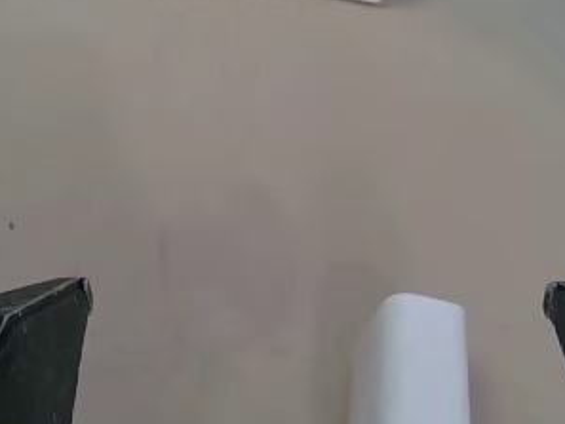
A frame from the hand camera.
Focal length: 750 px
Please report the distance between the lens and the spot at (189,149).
255 mm
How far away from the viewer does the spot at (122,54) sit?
276 mm
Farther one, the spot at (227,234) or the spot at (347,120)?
the spot at (347,120)
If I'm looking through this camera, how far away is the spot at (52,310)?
86 mm
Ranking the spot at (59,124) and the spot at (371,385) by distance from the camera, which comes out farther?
the spot at (59,124)
